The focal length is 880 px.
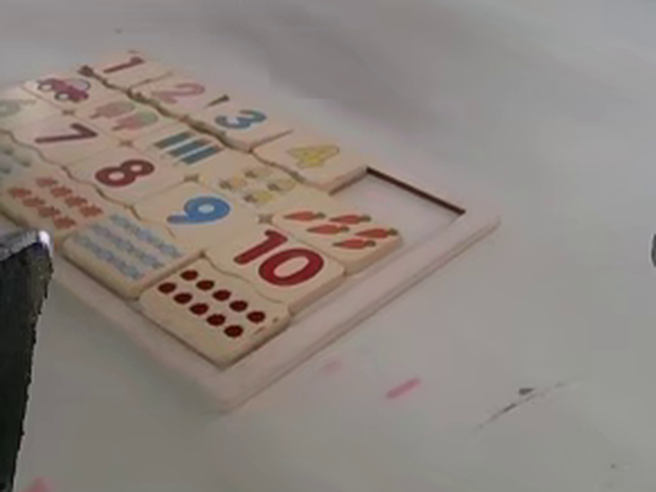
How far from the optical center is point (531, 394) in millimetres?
226

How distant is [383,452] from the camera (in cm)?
20.5

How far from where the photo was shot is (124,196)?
285 millimetres

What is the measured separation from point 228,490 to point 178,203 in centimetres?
11.5

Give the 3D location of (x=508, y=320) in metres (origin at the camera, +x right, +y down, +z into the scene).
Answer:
(0.050, 0.021, 0.250)

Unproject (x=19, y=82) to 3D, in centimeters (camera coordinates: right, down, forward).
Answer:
(-13.3, -7.0, 36.6)

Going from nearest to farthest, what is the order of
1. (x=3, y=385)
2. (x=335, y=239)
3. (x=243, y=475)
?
(x=3, y=385) < (x=243, y=475) < (x=335, y=239)

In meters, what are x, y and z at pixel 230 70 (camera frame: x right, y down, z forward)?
(-0.044, -0.078, 0.386)

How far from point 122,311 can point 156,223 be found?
4.2cm

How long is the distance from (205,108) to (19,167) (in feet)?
0.257

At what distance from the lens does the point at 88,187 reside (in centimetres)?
28.8

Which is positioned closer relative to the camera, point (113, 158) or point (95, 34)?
point (113, 158)

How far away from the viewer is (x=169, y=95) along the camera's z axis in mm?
352

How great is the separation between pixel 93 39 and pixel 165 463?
0.883ft

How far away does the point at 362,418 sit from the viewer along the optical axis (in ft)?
0.702

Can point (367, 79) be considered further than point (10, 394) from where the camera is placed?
Yes

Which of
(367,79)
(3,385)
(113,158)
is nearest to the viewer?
(3,385)

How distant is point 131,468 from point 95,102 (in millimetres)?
190

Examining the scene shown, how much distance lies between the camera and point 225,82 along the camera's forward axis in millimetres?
377

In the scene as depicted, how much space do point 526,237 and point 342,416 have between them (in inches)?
4.06

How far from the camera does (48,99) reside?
345 millimetres

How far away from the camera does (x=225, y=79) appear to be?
379 millimetres

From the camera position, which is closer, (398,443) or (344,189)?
(398,443)
